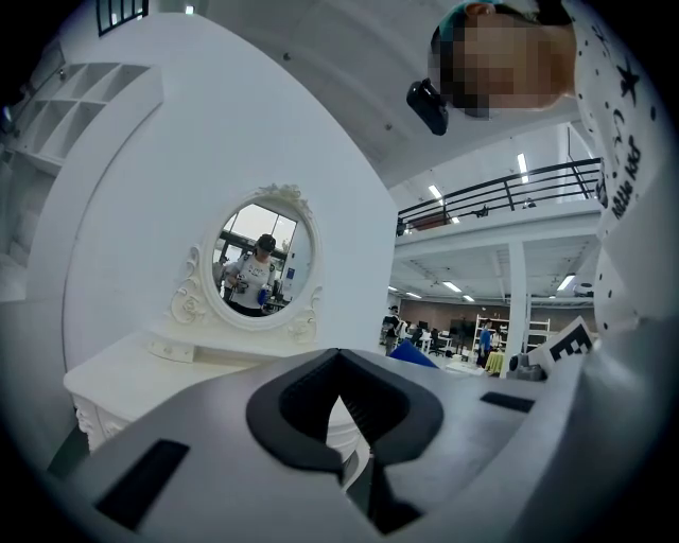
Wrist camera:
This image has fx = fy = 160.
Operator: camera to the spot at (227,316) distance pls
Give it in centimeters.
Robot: 57.5
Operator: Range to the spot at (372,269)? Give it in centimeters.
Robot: 109.2
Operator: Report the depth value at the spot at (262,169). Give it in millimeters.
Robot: 674
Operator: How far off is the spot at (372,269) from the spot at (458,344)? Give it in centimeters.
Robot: 673.2
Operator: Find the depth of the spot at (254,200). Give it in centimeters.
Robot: 66.3
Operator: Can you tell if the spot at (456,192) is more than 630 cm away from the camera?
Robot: no
